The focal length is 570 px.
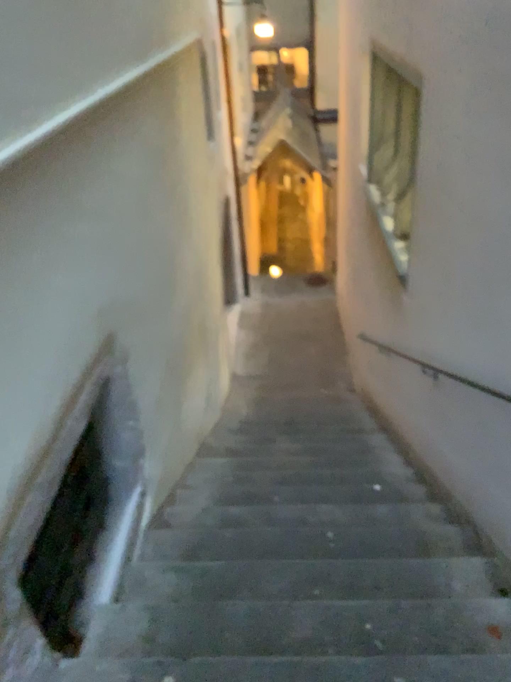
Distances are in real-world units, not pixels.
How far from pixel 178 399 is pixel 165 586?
1512mm

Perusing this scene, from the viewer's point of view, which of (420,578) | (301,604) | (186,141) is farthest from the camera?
(186,141)

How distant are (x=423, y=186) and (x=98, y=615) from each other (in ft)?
9.47

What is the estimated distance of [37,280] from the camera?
1.75m

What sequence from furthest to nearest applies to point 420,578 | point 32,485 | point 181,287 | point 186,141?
point 186,141
point 181,287
point 420,578
point 32,485

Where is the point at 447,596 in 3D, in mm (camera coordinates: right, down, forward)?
(758, 1033, 2258)

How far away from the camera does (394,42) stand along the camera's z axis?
4289 mm

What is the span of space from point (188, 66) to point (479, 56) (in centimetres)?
267

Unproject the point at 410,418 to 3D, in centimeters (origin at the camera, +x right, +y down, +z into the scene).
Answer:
(115, 63, 426)

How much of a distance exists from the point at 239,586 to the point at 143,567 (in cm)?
48

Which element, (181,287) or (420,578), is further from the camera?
(181,287)

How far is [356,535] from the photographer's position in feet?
9.37

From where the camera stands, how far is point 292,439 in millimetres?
4961

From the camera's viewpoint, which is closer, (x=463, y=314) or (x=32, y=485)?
(x=32, y=485)

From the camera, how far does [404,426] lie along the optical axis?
14.7 ft

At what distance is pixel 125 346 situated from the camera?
8.76 ft

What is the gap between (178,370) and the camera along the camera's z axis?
12.5 feet

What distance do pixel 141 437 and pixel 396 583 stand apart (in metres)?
1.35

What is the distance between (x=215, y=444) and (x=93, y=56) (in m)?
3.39

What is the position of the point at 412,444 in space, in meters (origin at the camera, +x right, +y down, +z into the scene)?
(1.14, 0.80, 4.14)

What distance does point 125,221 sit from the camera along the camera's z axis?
8.75 feet

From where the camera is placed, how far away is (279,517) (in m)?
3.14

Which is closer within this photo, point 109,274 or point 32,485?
point 32,485
